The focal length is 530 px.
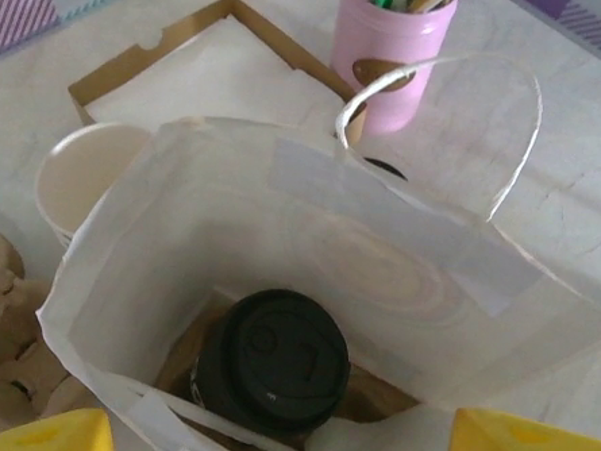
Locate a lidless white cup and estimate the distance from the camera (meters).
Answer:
[92,181], 0.351 meters

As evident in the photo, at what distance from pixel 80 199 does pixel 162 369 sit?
0.479 feet

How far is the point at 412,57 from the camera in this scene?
483 mm

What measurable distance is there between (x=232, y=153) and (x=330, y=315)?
153mm

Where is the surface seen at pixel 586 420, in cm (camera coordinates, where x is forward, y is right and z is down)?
(20.2, 10.8, 7.4)

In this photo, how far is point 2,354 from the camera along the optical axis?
0.398 m

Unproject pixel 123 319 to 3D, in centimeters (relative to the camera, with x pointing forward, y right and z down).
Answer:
(29.0, -9.9, 5.2)

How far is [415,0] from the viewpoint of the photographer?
0.435m

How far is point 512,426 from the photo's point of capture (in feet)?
0.269

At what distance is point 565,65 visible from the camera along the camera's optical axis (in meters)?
0.644

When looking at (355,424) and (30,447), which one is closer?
(30,447)

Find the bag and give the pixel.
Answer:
[392, 250]

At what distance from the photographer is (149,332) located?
348 millimetres

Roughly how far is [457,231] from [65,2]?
60.7 centimetres

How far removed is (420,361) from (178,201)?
0.191 meters

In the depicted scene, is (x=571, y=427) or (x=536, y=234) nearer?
(x=571, y=427)

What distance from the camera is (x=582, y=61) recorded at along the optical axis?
64.9 cm

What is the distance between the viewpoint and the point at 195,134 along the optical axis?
243 millimetres

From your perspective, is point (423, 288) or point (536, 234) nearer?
point (423, 288)
